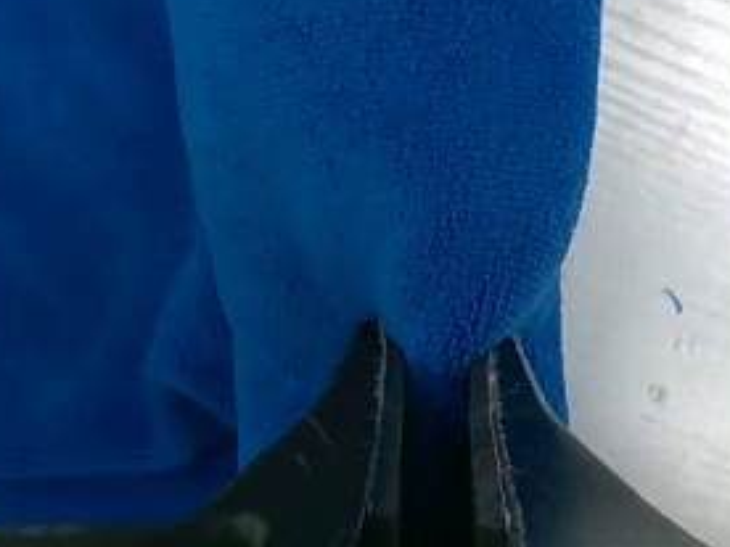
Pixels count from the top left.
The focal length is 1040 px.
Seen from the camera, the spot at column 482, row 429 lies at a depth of 10 centimetres.
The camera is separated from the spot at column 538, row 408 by 11 centimetres.
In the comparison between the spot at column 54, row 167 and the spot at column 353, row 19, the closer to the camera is the spot at column 353, row 19.
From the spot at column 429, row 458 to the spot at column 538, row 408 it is 2 centimetres.
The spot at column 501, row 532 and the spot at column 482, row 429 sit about 3 centimetres from each other.
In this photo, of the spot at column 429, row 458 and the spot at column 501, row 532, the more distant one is the spot at column 429, row 458.
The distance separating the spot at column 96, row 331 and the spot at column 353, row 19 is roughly 10 centimetres.
